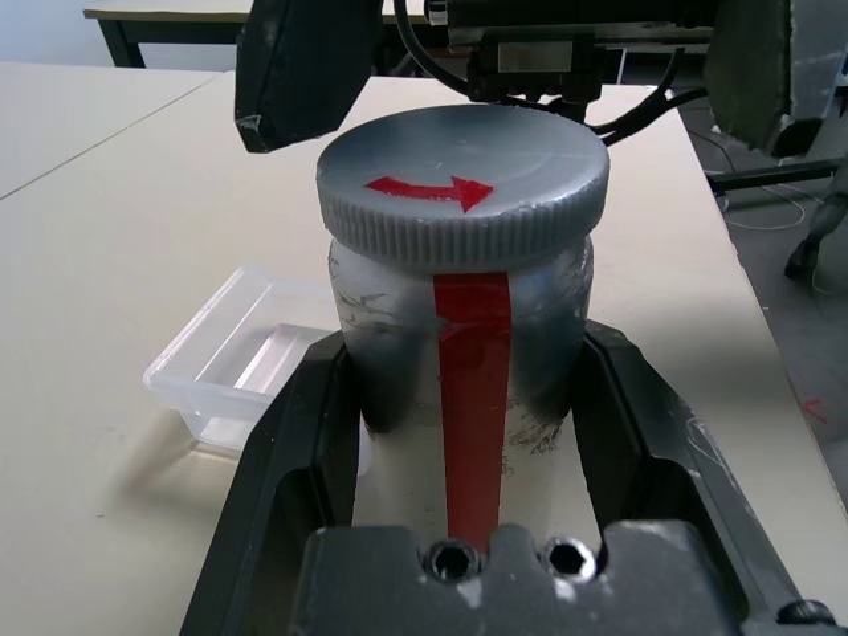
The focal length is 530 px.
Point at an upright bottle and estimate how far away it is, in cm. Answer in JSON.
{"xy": [456, 350], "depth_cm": 8.9}
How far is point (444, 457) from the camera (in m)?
0.104
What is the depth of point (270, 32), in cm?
10.0
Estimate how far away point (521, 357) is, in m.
0.092
